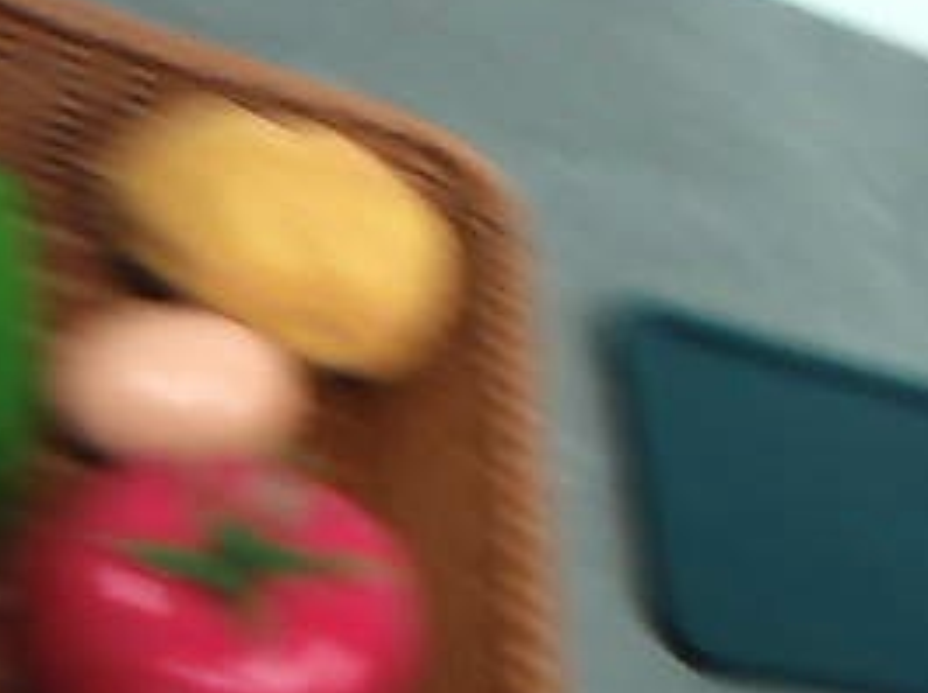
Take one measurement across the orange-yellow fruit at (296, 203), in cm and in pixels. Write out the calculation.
Actual size ≈ 6.0 cm
Opposite edges: (236, 319), (336, 130)
Size in the image = √((336 - 236)² + (319 - 130)²) = 214 px
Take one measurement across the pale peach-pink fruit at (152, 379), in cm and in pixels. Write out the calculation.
Actual size ≈ 6.2 cm
Opposite edges: (54, 379), (302, 379)
Size in the image = 302 - 54 = 248 px
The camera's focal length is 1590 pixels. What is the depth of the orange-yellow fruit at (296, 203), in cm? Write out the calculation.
Distance from the camera = focal length · actual size / size in the image = 1590 · 6.0 / 214 = 44.6 cm
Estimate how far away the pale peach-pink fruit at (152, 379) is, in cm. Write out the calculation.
Distance from the camera = focal length · actual size / size in the image = 1590 · 6.2 / 248 = 39.8 cm
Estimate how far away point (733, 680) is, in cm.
49.7
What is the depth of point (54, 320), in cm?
43.8
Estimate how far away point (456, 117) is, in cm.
61.4
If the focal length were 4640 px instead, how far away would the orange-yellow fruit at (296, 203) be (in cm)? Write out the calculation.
Distance from the camera = focal length · actual size / size in the image = 4640 · 6.0 / 214 = 130.1 cm
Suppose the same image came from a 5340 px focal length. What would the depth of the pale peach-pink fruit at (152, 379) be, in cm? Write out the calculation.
Distance from the camera = focal length · actual size / size in the image = 5340 · 6.2 / 248 = 133.5 cm
